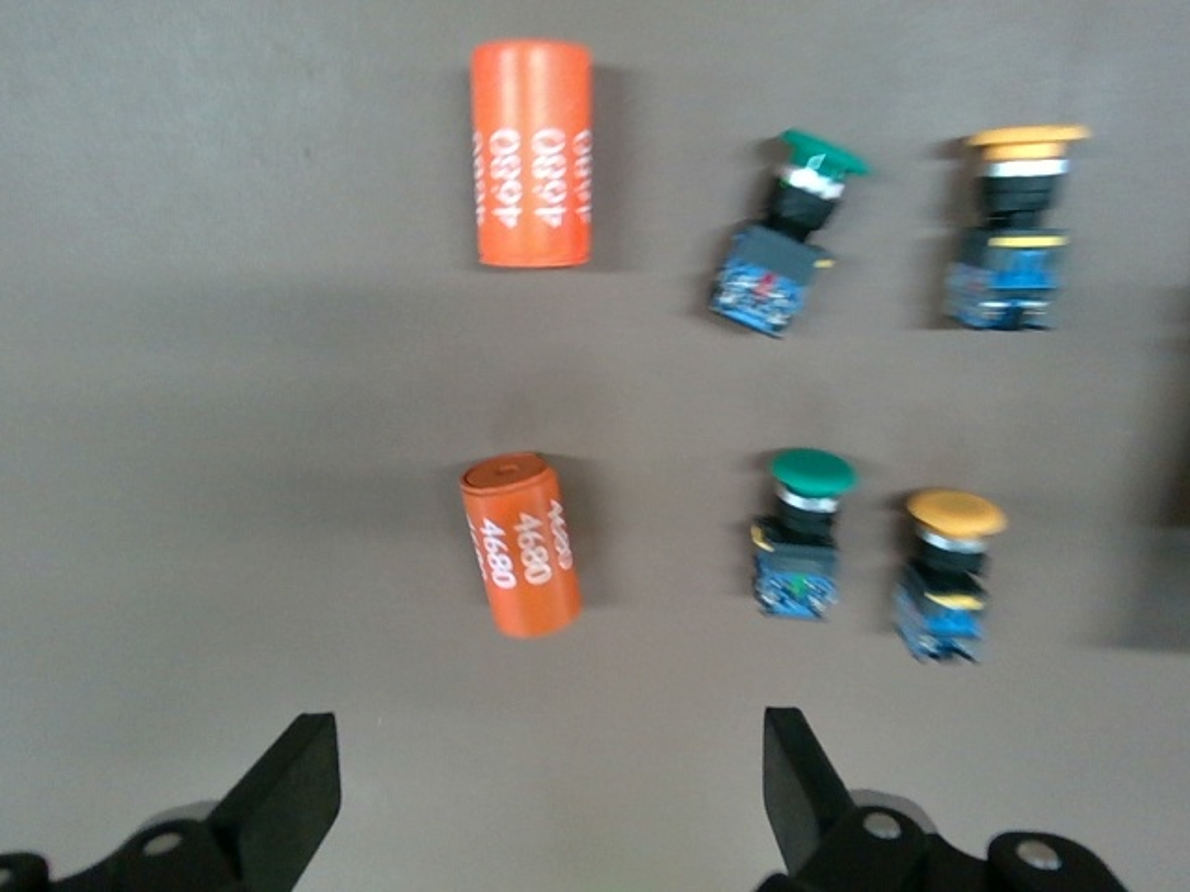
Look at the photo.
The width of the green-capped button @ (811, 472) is 3.8cm.
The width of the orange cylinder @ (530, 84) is 4.5cm.
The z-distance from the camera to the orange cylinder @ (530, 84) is 26.6cm.
